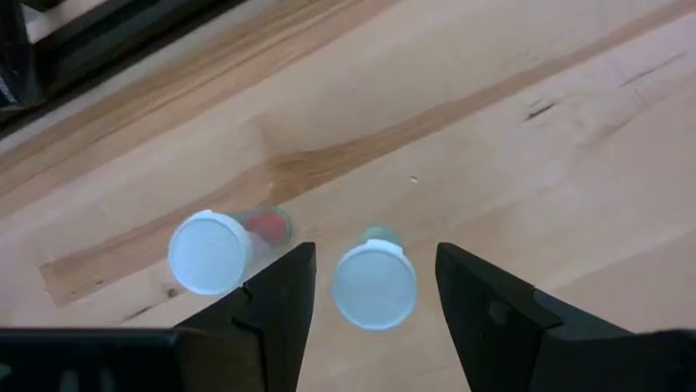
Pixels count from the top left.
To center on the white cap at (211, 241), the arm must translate left.
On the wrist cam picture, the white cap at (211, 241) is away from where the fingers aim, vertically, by 0.6 centimeters up.
